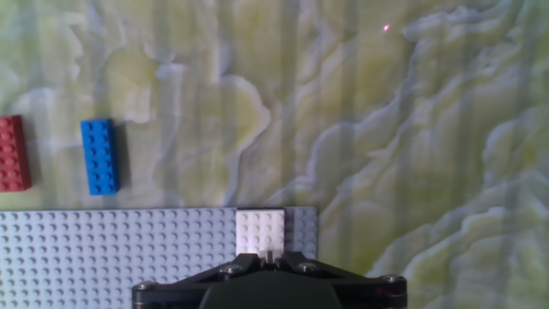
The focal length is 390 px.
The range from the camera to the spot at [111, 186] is 0.247 m.
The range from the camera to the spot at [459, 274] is 0.285 m.
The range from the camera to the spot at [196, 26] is 0.242 m.
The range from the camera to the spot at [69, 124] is 0.248 m.
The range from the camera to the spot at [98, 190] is 0.245 m.
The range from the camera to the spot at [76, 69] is 0.242 m.
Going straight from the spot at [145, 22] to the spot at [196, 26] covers 0.031 m.
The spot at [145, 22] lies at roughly 0.240 m from the camera.
